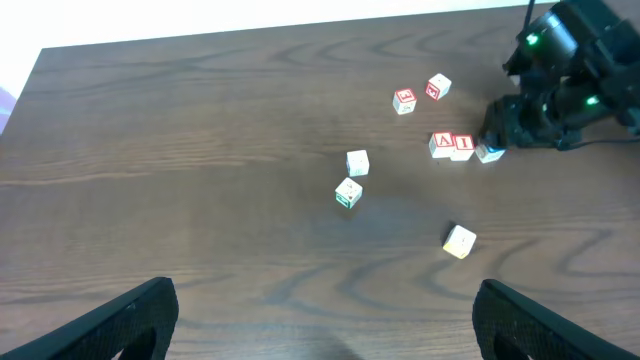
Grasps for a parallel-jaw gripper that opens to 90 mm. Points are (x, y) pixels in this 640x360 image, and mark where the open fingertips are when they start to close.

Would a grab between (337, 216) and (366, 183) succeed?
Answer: Yes

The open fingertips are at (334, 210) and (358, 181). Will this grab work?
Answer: Yes

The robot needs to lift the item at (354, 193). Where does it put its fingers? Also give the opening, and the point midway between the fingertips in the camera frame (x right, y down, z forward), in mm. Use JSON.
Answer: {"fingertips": [[335, 187], [362, 206]], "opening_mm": 53, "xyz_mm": [40, 25, 503]}

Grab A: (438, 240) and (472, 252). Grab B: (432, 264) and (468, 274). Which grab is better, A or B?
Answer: A

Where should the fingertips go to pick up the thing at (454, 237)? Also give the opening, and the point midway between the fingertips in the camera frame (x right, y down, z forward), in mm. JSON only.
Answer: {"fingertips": [[439, 234], [473, 254]], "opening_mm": 52, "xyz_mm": [191, 91, 463]}

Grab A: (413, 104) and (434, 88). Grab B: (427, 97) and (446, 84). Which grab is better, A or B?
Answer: B

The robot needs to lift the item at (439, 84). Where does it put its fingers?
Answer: [[419, 95], [452, 85]]

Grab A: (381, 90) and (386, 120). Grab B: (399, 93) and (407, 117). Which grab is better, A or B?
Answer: B

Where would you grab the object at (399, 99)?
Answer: [[389, 107], [417, 103]]

